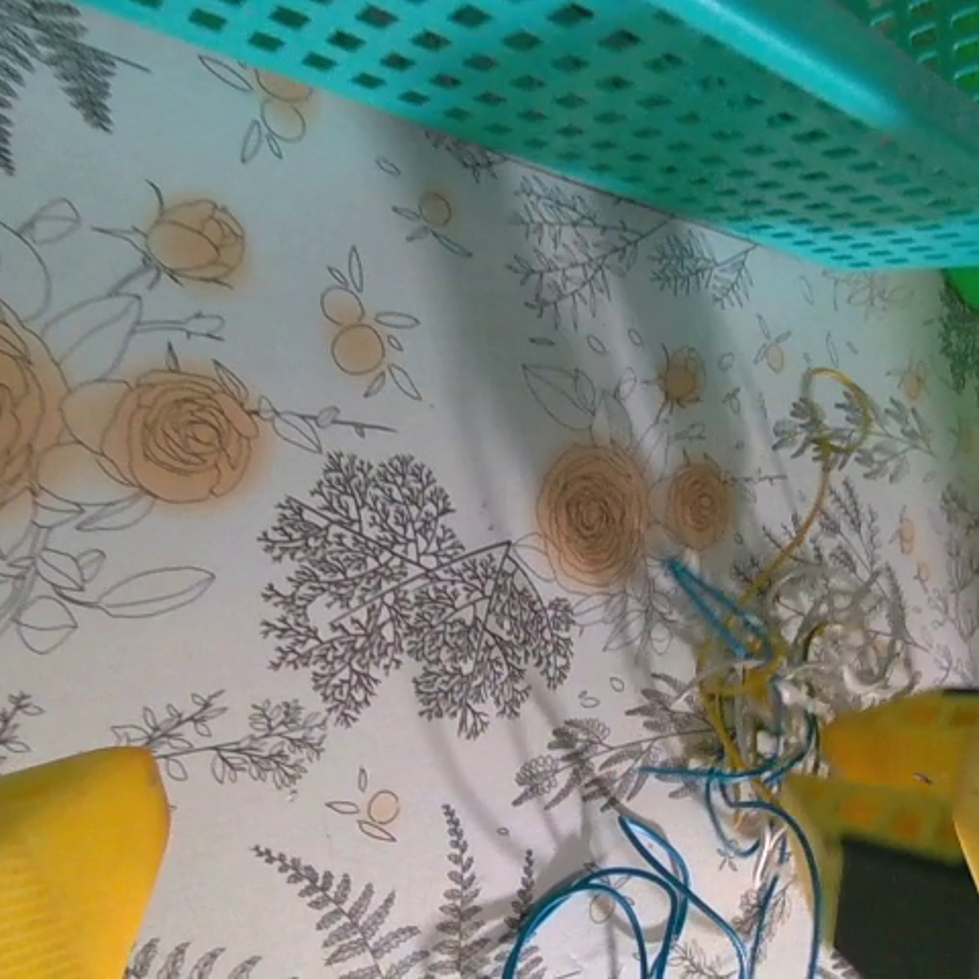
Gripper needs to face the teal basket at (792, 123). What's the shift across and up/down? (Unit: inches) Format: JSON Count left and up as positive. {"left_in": -1.9, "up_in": 2.7}
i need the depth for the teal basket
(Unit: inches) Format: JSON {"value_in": 6.1}
